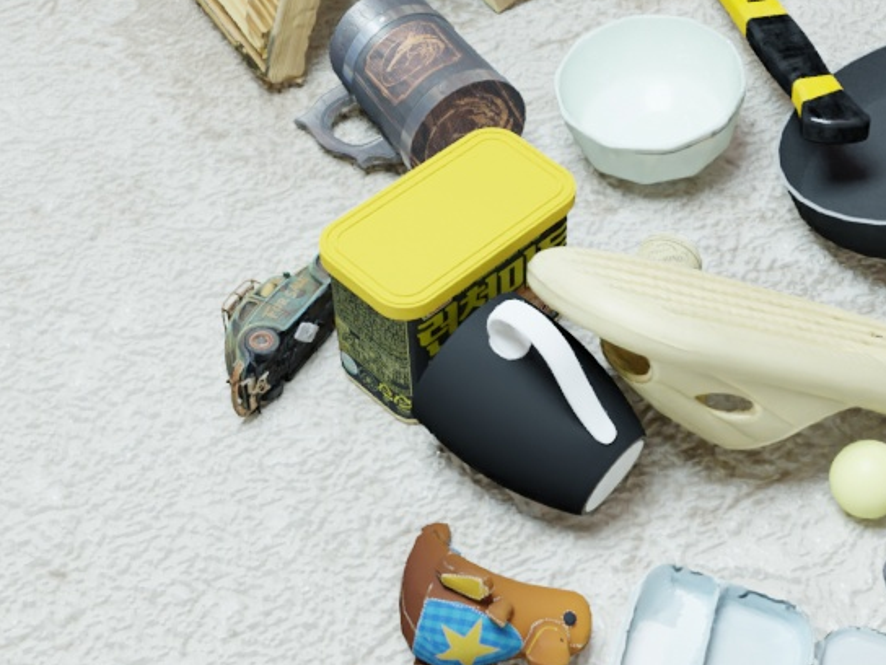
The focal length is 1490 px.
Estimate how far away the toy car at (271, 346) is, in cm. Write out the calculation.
Edges: (250, 279), (250, 415)
Actual span ≈ 7.3 cm
Span in the image = 415 - 279 = 136 px
Distance = focal length * actual span / span in the image = 1490 * 7.3 / 136 = 80.0 cm
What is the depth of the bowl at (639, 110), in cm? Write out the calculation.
Edges: (555, 92), (746, 92)
Actual span ≈ 11.7 cm
Span in the image = 746 - 555 = 191 px
Distance = focal length * actual span / span in the image = 1490 * 11.7 / 191 = 91.3 cm
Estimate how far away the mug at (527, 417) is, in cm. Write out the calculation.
Edges: (448, 338), (622, 481)
Actual span ≈ 11.1 cm
Span in the image = sqrt((622 - 448)^2 + (481 - 338)^2) = 225 px
Distance = focal length * actual span / span in the image = 1490 * 11.1 / 225 = 73.5 cm
